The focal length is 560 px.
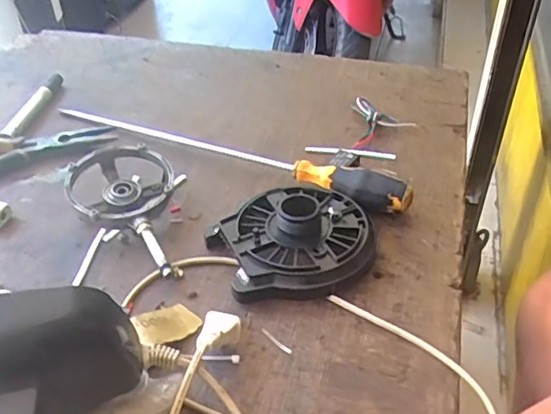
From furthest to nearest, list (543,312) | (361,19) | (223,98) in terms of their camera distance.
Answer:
1. (361,19)
2. (223,98)
3. (543,312)

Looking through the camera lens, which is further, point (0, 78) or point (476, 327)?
point (476, 327)

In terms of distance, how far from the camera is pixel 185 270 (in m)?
0.441

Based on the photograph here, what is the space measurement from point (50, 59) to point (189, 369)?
1.842ft

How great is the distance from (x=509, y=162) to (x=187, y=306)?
3.290 feet

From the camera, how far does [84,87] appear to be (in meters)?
0.680

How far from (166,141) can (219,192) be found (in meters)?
0.099

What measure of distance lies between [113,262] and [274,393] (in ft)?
0.581

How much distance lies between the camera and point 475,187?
0.877m

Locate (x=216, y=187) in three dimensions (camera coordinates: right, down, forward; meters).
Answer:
(-0.056, -0.018, 0.531)

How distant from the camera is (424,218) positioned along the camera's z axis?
0.484 meters

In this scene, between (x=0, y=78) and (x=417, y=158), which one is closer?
(x=417, y=158)

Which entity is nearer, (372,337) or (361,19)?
(372,337)

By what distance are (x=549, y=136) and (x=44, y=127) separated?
72.0 cm

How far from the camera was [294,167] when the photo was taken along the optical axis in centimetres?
51.6

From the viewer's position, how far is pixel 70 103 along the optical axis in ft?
2.137

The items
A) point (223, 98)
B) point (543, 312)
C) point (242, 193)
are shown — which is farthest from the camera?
point (223, 98)

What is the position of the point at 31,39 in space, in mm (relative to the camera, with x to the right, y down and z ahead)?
(-350, -240, 802)

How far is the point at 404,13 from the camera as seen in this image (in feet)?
8.904

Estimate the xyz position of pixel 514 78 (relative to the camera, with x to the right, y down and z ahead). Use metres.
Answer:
(0.329, -0.177, 0.769)

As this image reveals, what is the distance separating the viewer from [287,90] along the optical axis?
2.263 ft

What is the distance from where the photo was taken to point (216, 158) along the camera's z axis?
55.4cm

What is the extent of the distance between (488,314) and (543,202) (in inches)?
11.81
